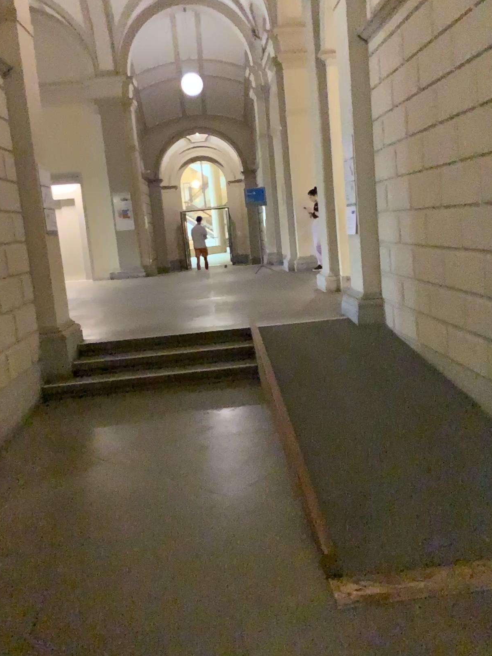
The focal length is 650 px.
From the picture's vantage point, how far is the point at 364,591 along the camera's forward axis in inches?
100

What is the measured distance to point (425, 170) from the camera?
472cm

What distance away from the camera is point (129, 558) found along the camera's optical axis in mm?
2985

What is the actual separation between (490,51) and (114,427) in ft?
11.7

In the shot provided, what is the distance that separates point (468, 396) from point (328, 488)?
4.94ft

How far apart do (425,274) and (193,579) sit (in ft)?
10.2

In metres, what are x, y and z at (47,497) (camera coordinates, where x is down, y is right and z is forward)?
(0.98, -1.15, 3.79)

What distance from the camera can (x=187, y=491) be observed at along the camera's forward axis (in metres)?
3.69

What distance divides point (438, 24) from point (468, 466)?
2861mm

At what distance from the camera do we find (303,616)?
96.7 inches

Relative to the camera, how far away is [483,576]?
2584 millimetres

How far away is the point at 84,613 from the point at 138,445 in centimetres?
196

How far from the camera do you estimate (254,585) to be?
2.68 m

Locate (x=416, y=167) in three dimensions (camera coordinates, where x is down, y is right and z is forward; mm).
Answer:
(-1219, 1298, 4919)

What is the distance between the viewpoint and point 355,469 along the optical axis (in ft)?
11.6

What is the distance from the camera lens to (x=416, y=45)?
4740 mm

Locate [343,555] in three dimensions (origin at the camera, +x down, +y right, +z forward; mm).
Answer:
(972, 417, 2799)

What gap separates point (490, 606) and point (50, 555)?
1943mm
